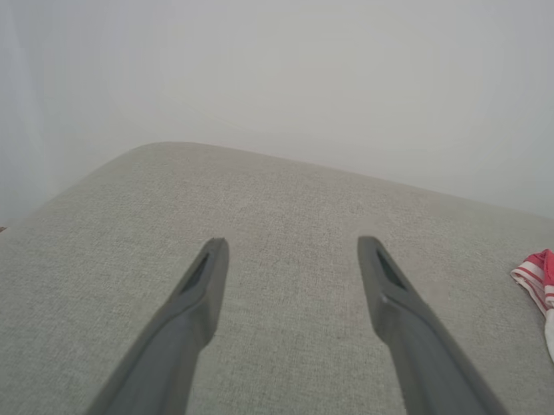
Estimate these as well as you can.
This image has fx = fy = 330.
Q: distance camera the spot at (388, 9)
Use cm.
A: 47.8
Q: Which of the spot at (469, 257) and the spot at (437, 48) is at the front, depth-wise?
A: spot at (469, 257)
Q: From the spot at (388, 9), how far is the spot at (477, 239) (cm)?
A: 37.4
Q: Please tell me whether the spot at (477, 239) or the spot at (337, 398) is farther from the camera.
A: spot at (477, 239)
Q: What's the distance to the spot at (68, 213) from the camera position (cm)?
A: 32.6
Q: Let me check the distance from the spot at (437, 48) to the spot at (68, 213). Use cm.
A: 55.8
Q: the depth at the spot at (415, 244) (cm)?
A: 31.2
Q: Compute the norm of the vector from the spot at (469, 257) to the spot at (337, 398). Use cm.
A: 19.2
